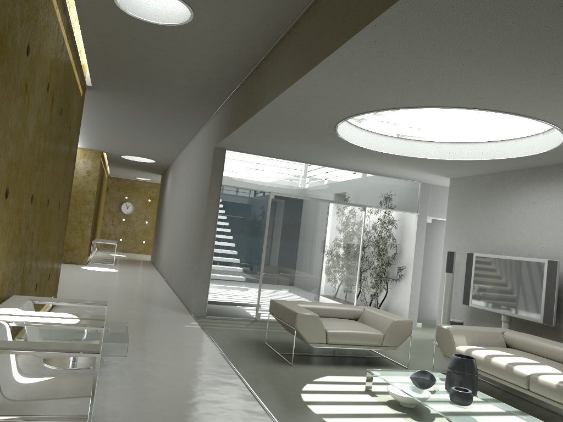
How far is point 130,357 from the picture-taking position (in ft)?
16.1

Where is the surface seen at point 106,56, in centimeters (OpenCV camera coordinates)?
(-211, -186, 589)

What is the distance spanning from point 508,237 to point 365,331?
9.05ft

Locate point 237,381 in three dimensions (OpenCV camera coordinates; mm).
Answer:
(-403, 1573, 4493)

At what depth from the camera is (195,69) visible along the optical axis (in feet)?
19.6

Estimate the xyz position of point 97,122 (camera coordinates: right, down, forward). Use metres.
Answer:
(-3.78, -1.81, 9.99)

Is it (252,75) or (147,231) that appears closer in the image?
(252,75)

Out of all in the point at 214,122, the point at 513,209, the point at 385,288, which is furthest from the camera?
the point at 385,288

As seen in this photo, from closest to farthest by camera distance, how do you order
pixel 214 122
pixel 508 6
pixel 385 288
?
pixel 508 6 → pixel 214 122 → pixel 385 288

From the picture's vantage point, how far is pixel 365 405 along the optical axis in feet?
13.9

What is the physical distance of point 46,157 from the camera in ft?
15.5

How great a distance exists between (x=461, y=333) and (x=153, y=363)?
3.34 meters

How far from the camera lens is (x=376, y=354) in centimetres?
634

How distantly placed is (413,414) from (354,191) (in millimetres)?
4935

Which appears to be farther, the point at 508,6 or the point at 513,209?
the point at 513,209

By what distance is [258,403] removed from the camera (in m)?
3.97

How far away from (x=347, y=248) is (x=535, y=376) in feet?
14.5

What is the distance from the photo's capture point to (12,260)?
12.5 feet

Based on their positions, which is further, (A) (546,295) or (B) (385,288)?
(B) (385,288)

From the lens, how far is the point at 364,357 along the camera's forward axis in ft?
20.0

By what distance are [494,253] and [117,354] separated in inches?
211

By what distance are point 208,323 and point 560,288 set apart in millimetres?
4687

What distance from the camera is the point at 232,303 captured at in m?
7.88
